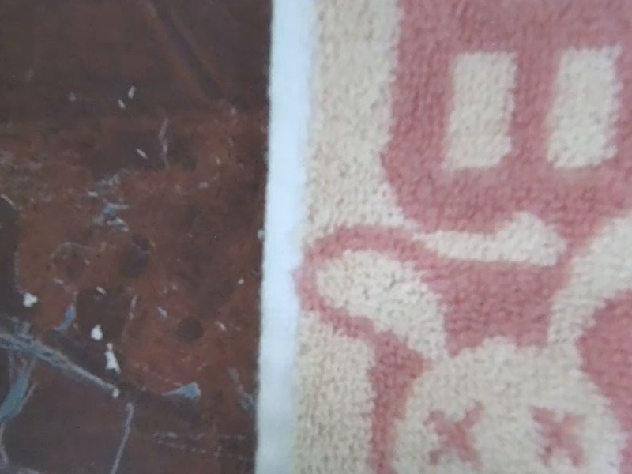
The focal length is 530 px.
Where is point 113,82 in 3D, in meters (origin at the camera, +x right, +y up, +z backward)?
(-0.038, 0.026, -0.103)

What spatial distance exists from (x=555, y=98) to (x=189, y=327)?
0.071 meters

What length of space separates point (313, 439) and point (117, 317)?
0.143 ft

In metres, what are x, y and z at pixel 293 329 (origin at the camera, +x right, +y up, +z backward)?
(-0.004, -0.016, -0.093)

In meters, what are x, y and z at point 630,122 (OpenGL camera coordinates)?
(0.047, 0.015, -0.085)

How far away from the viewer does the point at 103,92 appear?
0.103 meters

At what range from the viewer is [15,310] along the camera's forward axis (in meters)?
0.104

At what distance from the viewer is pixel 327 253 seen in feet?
0.301

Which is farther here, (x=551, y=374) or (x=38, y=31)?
(x=38, y=31)

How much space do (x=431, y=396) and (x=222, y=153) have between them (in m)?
0.055

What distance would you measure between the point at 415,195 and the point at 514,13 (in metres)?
0.029

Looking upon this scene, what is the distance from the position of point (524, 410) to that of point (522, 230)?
27 millimetres

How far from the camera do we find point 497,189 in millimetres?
88

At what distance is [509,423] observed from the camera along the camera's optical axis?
85 millimetres

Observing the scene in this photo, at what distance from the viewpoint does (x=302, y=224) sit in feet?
0.305

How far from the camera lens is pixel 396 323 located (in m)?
0.089

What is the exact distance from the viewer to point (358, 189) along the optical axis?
0.092 metres

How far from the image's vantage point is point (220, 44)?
0.101 m

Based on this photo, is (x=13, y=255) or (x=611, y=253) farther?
(x=13, y=255)

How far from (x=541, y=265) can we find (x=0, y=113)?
103mm
